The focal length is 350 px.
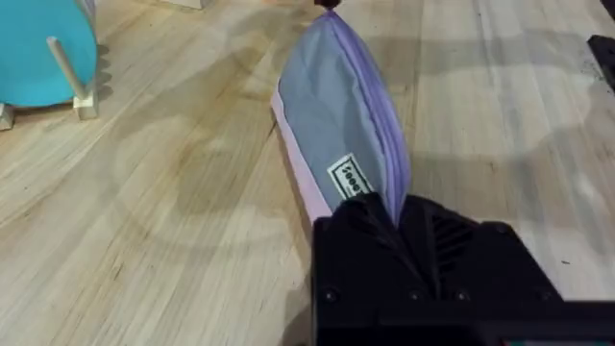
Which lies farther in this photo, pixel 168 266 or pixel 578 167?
pixel 578 167

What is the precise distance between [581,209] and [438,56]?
9.50 inches

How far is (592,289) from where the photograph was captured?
10.27 inches

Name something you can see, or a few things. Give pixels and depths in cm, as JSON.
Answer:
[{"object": "teal disc", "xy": [39, 53], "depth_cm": 28.4}]

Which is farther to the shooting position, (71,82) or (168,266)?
(71,82)

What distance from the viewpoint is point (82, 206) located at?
263 millimetres

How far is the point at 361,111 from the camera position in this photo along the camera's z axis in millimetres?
203

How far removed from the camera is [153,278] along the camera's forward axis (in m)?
0.235

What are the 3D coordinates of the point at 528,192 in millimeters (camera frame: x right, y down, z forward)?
(203, 15, 316)

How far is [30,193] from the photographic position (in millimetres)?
265

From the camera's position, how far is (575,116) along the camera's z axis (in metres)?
0.396

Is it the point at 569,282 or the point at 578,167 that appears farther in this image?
the point at 578,167

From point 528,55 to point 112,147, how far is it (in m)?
0.518

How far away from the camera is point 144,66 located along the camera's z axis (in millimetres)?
376

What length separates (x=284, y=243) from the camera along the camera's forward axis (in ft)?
0.854

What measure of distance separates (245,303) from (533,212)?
0.831 ft

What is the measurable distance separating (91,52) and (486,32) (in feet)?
1.642

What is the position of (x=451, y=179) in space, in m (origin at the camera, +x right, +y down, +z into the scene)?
(0.133, 0.002, 0.317)
